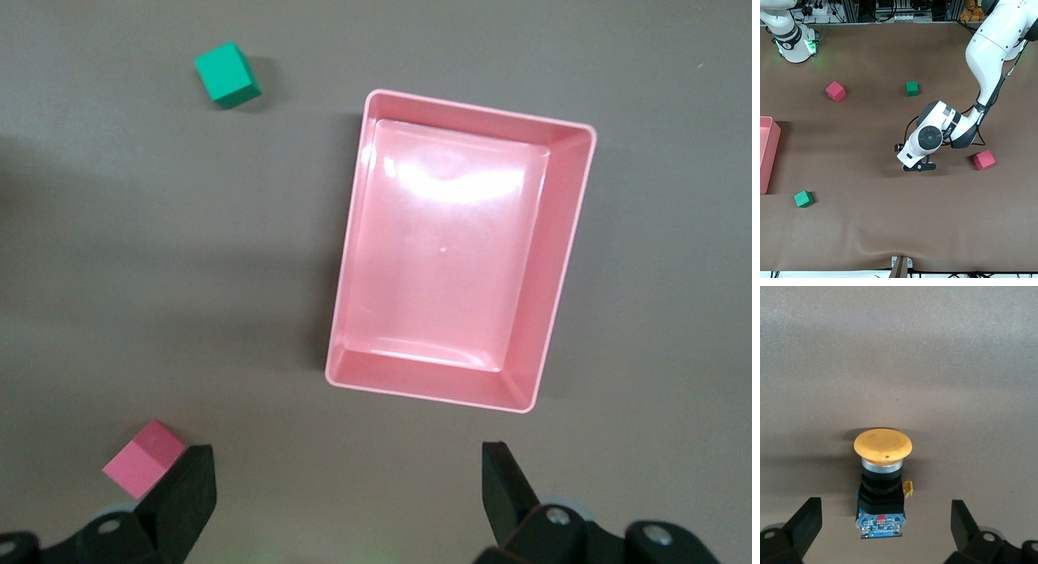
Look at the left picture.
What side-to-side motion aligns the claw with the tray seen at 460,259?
right: 12 cm
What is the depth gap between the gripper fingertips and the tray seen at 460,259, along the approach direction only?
roughly 43 cm
